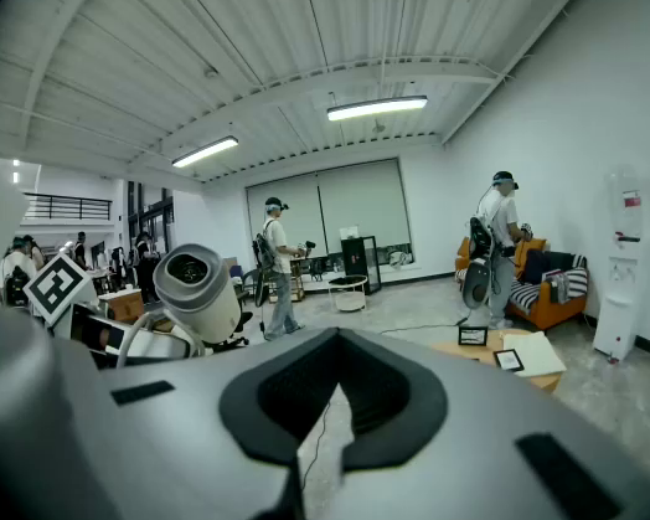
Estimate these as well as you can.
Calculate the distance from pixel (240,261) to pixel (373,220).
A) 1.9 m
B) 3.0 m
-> B
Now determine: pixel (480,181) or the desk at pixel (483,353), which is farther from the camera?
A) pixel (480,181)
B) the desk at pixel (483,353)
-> A
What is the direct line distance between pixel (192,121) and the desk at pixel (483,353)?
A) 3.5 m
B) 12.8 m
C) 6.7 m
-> A
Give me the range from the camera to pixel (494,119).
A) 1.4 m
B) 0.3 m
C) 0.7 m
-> A
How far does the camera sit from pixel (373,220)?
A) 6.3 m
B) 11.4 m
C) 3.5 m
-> C
